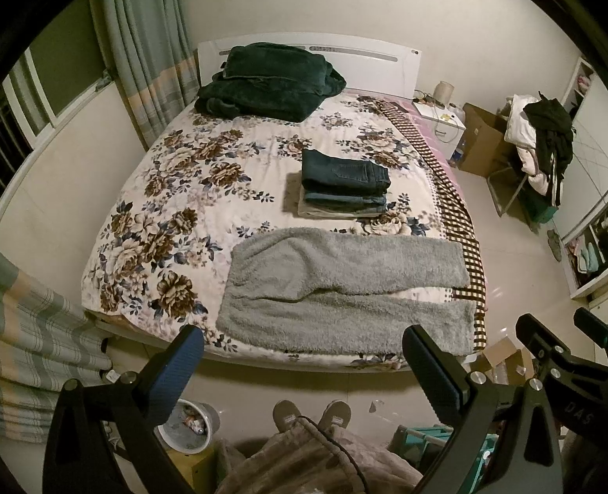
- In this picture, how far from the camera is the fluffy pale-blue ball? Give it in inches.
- There isn't a fluffy pale-blue ball in this view.
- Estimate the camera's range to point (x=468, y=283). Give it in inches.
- Point (x=468, y=283) is at a depth of 29.6 inches.
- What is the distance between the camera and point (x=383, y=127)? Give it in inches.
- The distance between the lens and point (x=383, y=127) is 51.3 inches.
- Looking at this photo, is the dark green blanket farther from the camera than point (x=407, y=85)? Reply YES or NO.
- NO
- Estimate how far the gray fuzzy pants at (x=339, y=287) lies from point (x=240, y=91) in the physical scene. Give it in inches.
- The distance of point (x=240, y=91) from the gray fuzzy pants at (x=339, y=287) is about 50.6 inches.
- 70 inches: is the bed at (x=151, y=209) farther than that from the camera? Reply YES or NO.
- NO
